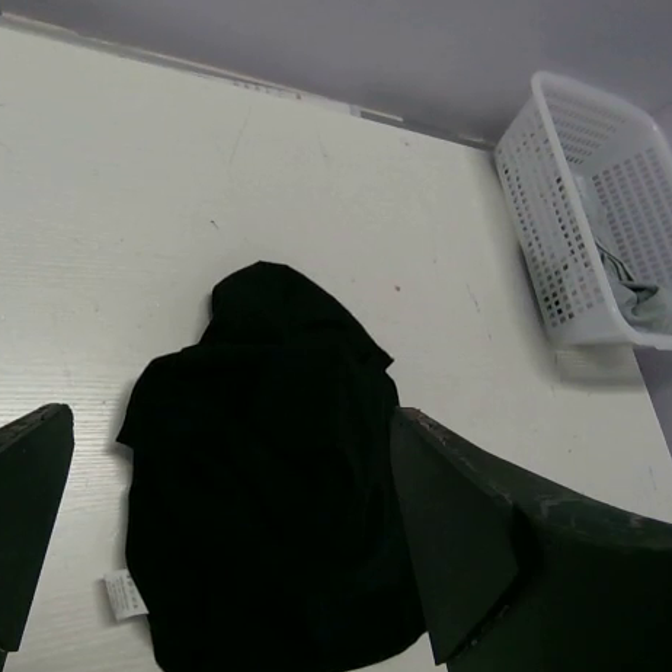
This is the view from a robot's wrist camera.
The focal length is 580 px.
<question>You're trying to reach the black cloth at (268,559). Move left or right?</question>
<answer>Easy: right.</answer>
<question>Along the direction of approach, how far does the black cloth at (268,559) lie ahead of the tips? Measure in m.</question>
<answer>The black cloth at (268,559): 0.061 m.</answer>
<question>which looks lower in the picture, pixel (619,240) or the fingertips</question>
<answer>In the picture, the fingertips appear lower than pixel (619,240).</answer>
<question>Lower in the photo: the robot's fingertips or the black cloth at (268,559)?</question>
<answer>The black cloth at (268,559) is lower in the photo.</answer>
